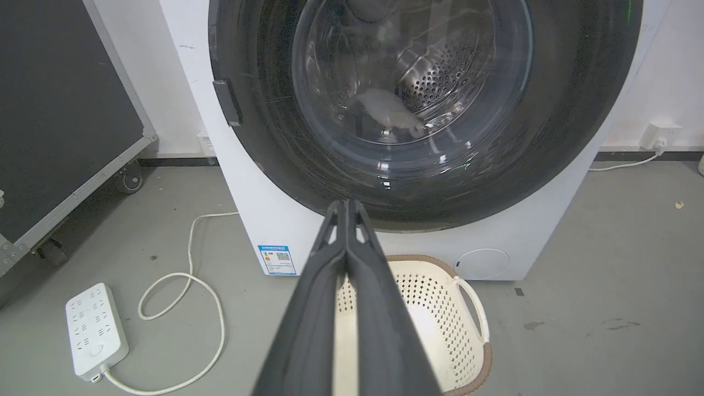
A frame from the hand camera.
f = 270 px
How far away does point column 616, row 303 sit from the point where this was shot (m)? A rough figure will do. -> 0.57
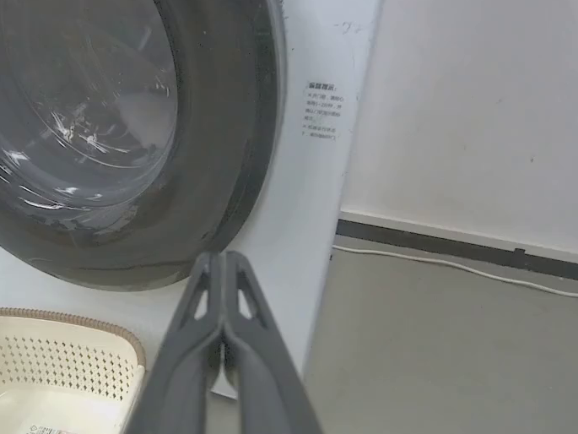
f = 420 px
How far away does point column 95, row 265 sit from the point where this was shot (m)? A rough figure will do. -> 0.45
